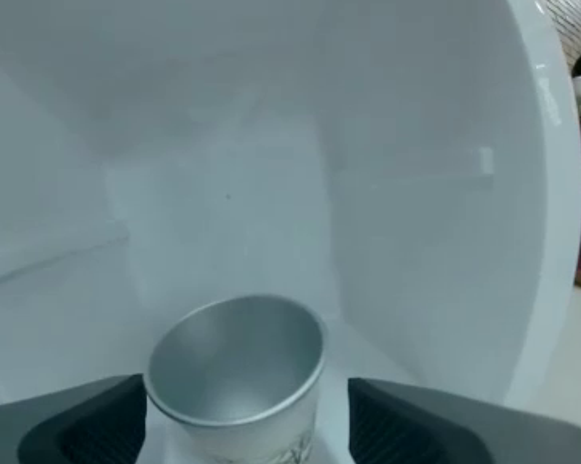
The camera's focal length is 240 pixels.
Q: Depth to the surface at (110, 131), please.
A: 0.166 m
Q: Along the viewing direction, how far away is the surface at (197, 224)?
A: 0.195 m
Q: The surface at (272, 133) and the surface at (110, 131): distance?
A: 0.138 m
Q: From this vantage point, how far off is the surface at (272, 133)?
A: 0.192 m
